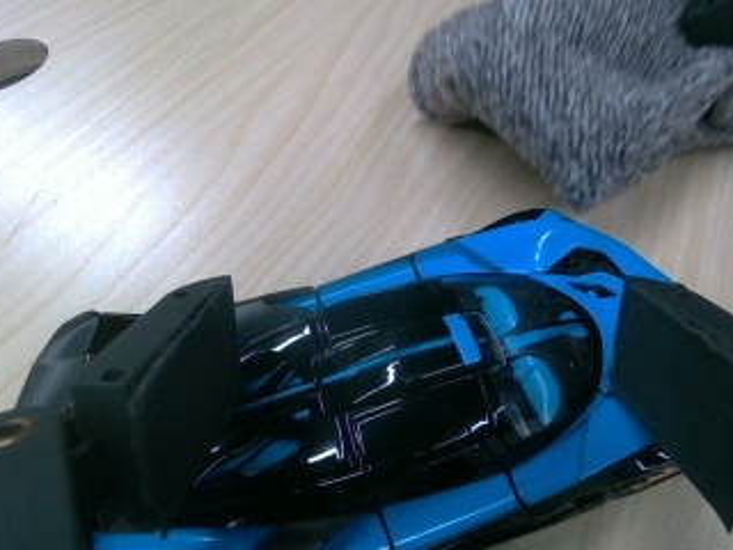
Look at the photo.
Q: distance between the cloth @ (605, 104) and the car @ (431, 390) (inches)? Round it.
Close to 4 inches.
please estimate depth for pixel (470, 79)
Report lengths in inches. Round it.
It's roughly 6 inches from the lens.
Is the cloth @ (605, 104) less than 10 inches out from the lens? Answer yes or no.
yes
Using depth, how far is pixel (470, 79) from pixel (502, 450) (inches)? Round it.
Around 4 inches, point to point.
I'm trying to figure out if pixel (640, 340) or pixel (390, 312) is closer to the camera. Which?
Pixel (640, 340) is nearer.
